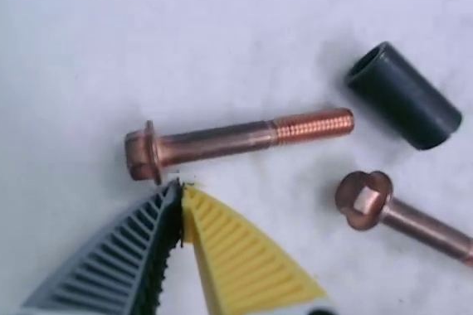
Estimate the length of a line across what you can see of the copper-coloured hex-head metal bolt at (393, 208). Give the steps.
Real size ~ 3.7 cm
Edge pixels: (336, 190), (453, 228)
Apparent size = sqrt((453 - 336)**2 + (228 - 190)**2) = 123 px
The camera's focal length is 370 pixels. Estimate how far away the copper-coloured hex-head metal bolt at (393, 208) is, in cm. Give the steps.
Distance from the camera = focal length * real size / apparent size = 370 * 3.7 / 123 = 11.1 cm
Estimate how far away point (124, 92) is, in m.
0.12
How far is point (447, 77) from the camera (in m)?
0.12
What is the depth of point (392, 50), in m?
0.11
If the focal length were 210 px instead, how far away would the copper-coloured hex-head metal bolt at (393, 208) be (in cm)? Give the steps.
Distance from the camera = focal length * real size / apparent size = 210 * 3.7 / 123 = 6.3 cm
